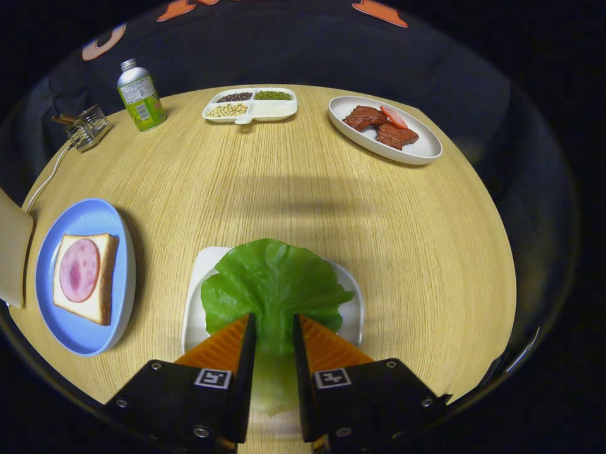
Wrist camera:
1. Of the leafy greens seen at 273,284 and the spot at 115,185, which lies nearer to the camera?
The leafy greens seen at 273,284
2. distance from camera to the white tray seen at 194,296? A rough figure will do.
Approx. 15 centimeters
3. Would you say the spot at 326,342 sits under 5 centimeters away from the camera? (Y/N)
N
4. What is the direct line distance between the white tray seen at 194,296 and the leafy greens seen at 273,284? A rough figure will do.
Approx. 7 centimeters
5. Identify the one closer to the camera: the spot at 109,263 or the spot at 209,180.
The spot at 109,263
